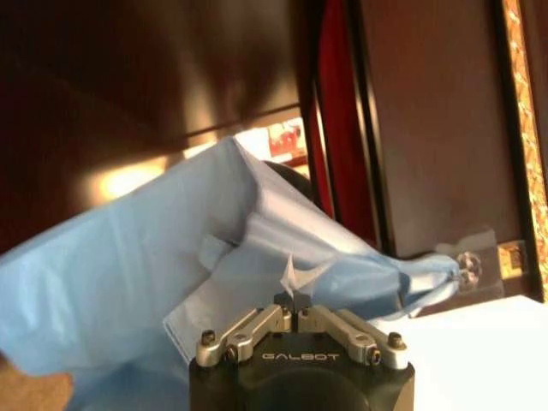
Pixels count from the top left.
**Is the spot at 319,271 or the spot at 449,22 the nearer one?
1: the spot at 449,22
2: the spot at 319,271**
2

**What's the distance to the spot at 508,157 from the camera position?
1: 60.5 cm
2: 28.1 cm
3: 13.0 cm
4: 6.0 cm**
2

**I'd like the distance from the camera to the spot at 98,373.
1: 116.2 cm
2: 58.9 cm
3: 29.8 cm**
3

